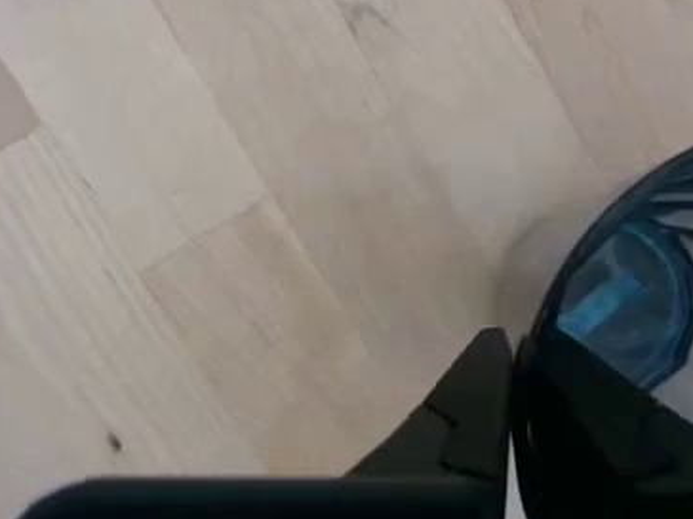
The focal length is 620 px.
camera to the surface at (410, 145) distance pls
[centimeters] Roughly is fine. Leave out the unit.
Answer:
20
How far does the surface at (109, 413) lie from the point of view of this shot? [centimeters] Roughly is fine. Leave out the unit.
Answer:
21
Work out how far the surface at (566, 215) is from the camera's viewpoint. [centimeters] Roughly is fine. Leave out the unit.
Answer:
20
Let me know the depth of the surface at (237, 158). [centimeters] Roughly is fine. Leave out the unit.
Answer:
20
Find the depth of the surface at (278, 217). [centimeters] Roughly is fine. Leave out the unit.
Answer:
20
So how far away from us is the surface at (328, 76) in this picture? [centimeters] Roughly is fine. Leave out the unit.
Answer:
20
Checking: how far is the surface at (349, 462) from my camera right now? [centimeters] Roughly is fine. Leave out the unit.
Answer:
21
